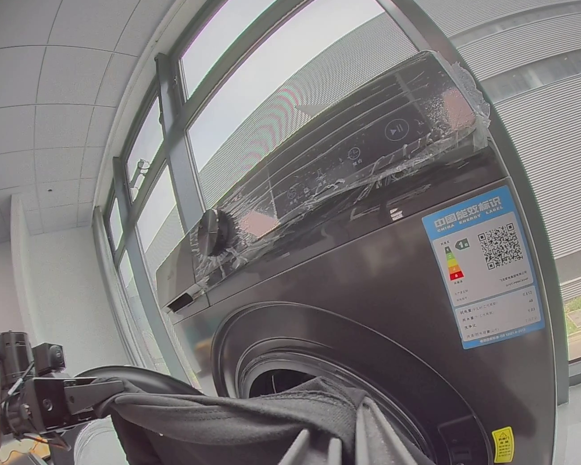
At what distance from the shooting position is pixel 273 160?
9.59 inches

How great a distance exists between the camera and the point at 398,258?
0.535 feet

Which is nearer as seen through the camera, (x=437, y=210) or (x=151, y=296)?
(x=437, y=210)

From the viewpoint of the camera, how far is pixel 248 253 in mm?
258

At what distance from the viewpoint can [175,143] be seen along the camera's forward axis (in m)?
1.606

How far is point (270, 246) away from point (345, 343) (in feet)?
0.404

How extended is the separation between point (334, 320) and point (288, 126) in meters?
1.036

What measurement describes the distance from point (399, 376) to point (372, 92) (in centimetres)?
25.3

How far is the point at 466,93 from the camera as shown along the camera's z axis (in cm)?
12.4

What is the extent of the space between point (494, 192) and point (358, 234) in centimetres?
10.7

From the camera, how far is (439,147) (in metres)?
0.134

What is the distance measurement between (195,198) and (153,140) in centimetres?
107.7

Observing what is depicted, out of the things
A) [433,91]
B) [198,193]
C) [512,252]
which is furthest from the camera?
[198,193]

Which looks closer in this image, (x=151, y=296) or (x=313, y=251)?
(x=313, y=251)

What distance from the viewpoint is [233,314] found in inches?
12.02

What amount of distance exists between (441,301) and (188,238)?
0.354 meters

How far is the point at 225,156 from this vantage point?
1384mm

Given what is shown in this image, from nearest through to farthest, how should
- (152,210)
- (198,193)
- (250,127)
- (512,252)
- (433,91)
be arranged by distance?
(512,252)
(433,91)
(250,127)
(198,193)
(152,210)

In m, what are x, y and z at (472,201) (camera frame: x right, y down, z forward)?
(0.121, -0.026, 0.128)

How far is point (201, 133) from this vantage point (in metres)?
1.563

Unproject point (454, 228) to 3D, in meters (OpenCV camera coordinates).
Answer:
(0.112, -0.007, 0.137)

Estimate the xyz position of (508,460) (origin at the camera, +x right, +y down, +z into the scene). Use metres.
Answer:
(0.199, 0.215, 0.087)

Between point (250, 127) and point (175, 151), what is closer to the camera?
point (250, 127)
